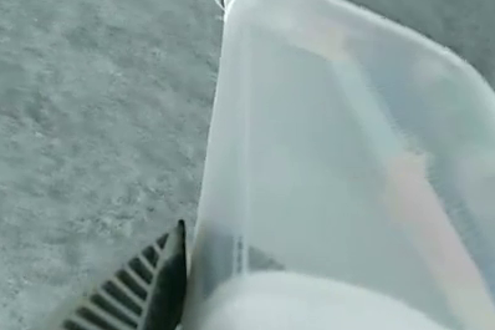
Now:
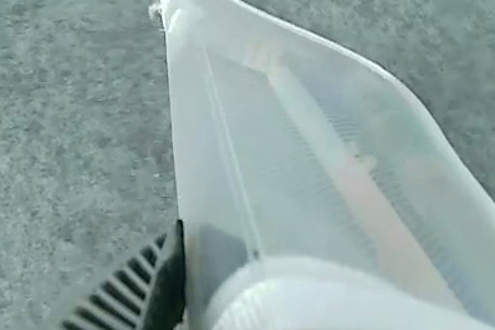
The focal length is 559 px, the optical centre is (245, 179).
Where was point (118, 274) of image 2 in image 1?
on the gripper
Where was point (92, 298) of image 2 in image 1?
on the gripper
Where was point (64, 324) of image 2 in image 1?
on the gripper
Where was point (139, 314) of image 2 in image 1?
on the gripper
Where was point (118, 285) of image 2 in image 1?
on the gripper
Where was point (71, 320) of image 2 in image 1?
on the gripper
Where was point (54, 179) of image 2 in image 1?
out of view
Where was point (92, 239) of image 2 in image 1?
out of view
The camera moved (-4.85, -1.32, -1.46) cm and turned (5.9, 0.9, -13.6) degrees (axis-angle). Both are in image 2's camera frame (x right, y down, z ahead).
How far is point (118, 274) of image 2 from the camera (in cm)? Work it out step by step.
Same point in image 1: it moves with the camera, so can't triangulate
Depth ≈ 11.0 cm
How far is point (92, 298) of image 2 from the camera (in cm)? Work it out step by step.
Same point in image 1: it moves with the camera, so can't triangulate
Depth ≈ 10.2 cm
